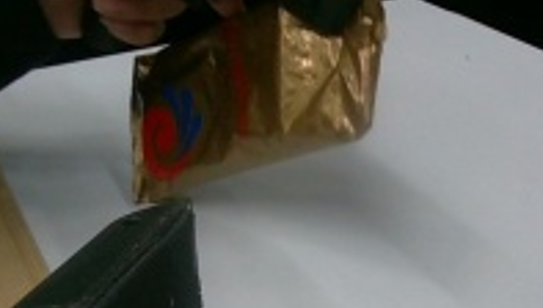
Depth check: is pixel 23,180 in front of pixel 263,226 from the camera's point of view?
Answer:
no
Distance of pixel 210,158 from the lens, in cm?
Answer:
34.8cm
What depth does the camera see the packet at 249,92 at, in cm?
Answer:
32.8cm
distance from camera to pixel 420,116, in cm?
Answer:
48.4cm
